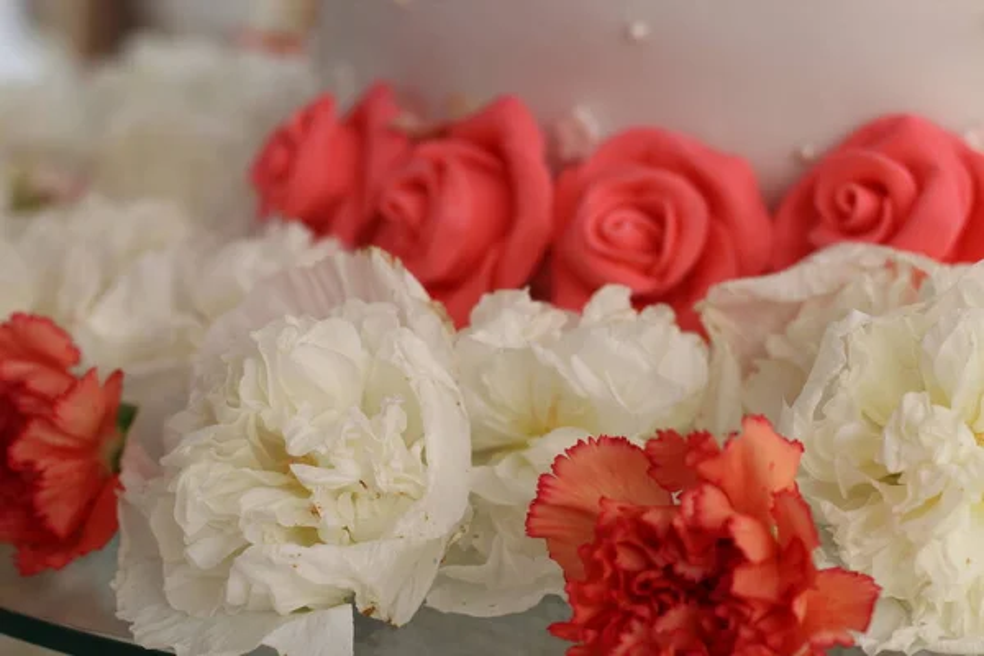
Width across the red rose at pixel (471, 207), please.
1.9 inches
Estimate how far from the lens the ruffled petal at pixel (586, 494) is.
11.0 inches
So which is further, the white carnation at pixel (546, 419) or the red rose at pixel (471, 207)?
the red rose
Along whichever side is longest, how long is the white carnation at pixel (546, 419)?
2.7 inches
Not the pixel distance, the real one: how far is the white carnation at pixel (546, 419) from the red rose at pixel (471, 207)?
2.9 inches
